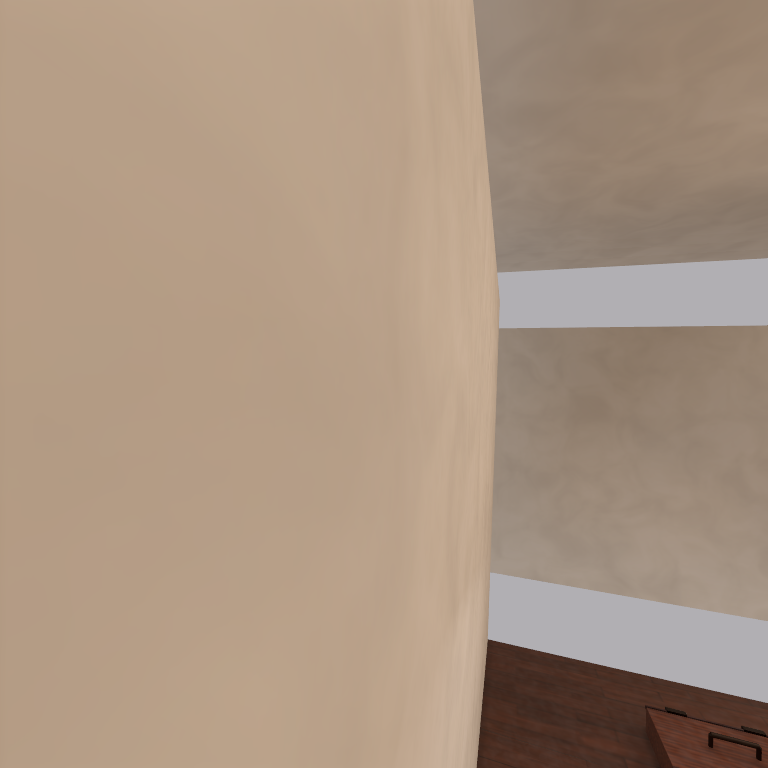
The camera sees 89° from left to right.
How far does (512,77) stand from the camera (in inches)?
68.68

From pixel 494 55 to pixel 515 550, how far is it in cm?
419.6

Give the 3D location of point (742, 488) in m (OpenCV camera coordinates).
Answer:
(3.341, 0.974, 3.609)

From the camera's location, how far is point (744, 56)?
159.1 cm

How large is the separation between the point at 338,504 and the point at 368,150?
230 mm

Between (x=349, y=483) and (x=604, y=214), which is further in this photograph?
(x=604, y=214)

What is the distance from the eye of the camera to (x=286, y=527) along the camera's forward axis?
6.96 inches

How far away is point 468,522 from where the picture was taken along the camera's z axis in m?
1.073

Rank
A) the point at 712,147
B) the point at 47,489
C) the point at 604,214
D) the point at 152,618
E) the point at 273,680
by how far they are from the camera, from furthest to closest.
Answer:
1. the point at 604,214
2. the point at 712,147
3. the point at 273,680
4. the point at 152,618
5. the point at 47,489

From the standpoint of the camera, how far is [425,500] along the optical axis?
484mm

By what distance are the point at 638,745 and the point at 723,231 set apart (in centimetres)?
366.9

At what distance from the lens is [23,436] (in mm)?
80

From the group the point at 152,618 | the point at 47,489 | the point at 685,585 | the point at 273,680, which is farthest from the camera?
the point at 685,585

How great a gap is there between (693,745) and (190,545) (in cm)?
312.9

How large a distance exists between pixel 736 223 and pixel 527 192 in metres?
1.773

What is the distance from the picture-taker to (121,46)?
96mm

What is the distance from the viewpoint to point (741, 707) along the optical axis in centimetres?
247.8

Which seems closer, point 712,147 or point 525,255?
point 712,147

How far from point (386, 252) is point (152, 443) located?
23.7 cm

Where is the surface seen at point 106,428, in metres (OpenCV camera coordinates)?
(-0.069, 0.011, 0.096)

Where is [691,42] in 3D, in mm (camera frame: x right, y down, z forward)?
(1223, -1358, 1540)

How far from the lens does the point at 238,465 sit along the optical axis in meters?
0.144

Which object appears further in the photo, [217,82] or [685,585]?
[685,585]
